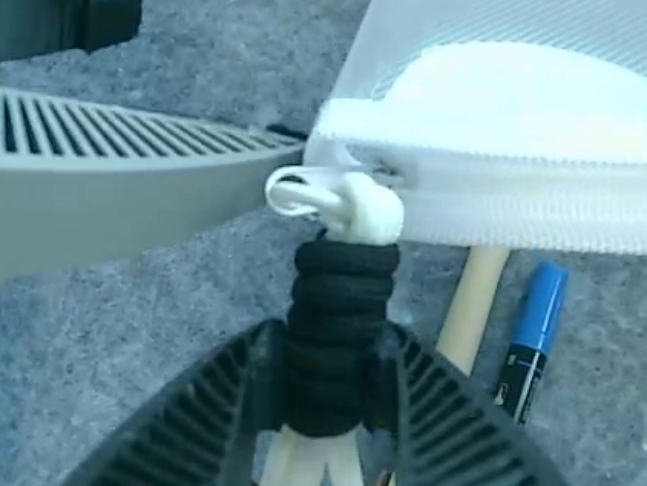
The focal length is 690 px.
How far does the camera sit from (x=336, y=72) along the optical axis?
9.73 inches

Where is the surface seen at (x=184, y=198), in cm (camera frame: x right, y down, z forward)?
(-2.3, -0.7, 11.6)

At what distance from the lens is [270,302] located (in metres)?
0.21

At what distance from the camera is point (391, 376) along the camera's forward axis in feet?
0.37

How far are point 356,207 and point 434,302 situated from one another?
91mm

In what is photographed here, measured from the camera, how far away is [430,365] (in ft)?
0.36

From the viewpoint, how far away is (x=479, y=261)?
0.20m

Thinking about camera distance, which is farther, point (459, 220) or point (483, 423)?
point (459, 220)

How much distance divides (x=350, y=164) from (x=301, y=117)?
12.0 centimetres

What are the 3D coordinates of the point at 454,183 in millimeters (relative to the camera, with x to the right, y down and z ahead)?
(25, -11, 130)

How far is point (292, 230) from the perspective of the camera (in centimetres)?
22.3

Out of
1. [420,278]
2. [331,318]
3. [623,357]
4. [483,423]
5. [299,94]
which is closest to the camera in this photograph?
[483,423]

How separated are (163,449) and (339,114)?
0.06 m

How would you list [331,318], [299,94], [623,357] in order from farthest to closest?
[299,94]
[623,357]
[331,318]

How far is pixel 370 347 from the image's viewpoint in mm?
118

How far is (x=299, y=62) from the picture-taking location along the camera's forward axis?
0.829 feet

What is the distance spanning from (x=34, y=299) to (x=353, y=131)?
156 millimetres

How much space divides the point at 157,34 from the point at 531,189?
0.20 m

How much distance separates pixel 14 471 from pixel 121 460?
14.3 cm

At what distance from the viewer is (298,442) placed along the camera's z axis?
0.404 feet

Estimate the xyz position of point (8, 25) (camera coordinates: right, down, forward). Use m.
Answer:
(-0.068, -0.047, 0.152)

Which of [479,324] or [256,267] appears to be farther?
[256,267]
